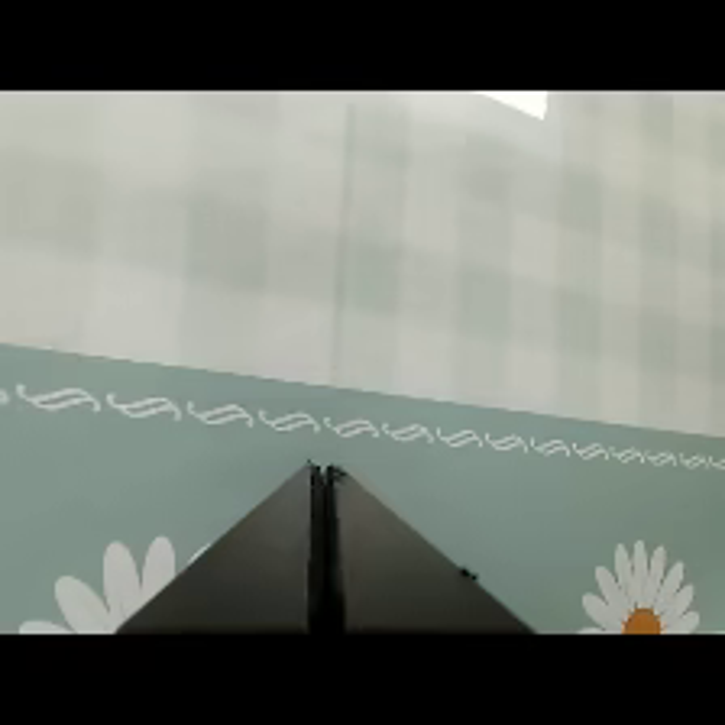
The distance from the camera to the point at column 723, row 441 comes out to fifty-four centimetres.
The camera is separated from the point at column 574, row 509 by forty-six centimetres.
Measured in 3D, the distance from the point at column 558, row 412 to the point at column 574, row 509 is six centimetres.
